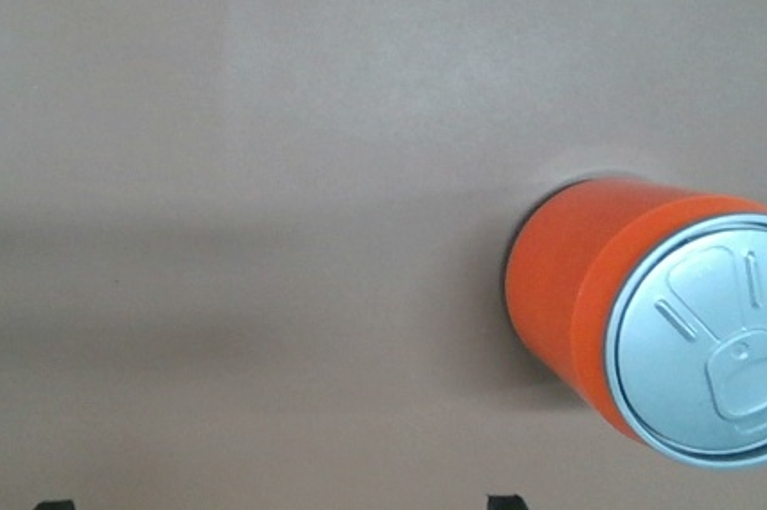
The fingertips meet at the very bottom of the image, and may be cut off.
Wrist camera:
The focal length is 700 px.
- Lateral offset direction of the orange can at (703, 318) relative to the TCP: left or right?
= right
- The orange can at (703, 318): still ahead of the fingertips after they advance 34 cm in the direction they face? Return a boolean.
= False
